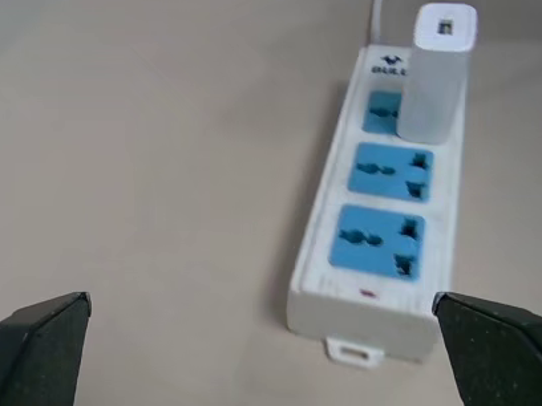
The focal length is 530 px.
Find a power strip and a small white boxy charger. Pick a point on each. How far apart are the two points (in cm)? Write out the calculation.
Power strip: pixel (373, 263), depth ≈ 19.7 cm
Small white boxy charger: pixel (444, 29), depth ≈ 20.7 cm
Offset in the image plane ≈ 9.9 cm
Depth offset = 20.7 - 19.7 = 1.0 cm
Distance = √(offset in the image plane² + depth offset²) = √(9.9² + 1.0²) = 10.0 cm
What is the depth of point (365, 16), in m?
0.371
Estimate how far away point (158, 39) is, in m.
0.380
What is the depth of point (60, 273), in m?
0.256
